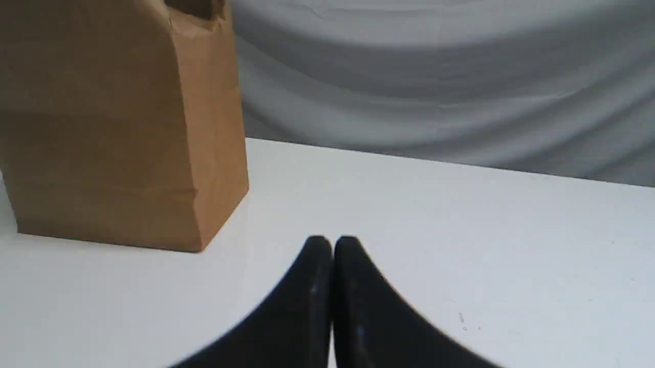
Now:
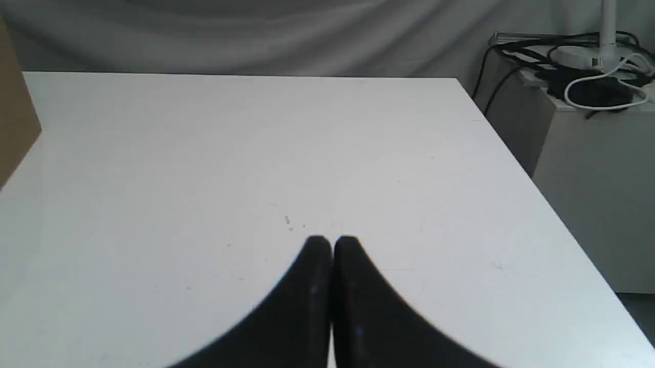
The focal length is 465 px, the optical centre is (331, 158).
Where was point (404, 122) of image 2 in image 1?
[595, 231]
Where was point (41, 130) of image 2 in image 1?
[248, 189]
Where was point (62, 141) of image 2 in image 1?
[263, 204]
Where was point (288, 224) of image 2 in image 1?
[462, 322]
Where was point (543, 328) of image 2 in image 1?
out of view
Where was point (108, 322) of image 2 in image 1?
out of view
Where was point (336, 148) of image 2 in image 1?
[515, 249]
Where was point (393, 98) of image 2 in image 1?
[581, 202]
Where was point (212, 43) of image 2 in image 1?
[385, 123]
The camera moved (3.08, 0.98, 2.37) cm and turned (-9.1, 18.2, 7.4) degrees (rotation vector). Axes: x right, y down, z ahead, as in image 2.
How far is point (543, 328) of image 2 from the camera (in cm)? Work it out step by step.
Match in image 1: out of view, so can't triangulate
Estimated depth ~ 34.2 cm
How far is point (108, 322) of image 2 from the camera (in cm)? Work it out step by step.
Match in image 1: out of view, so can't triangulate
Estimated depth ~ 32.7 cm
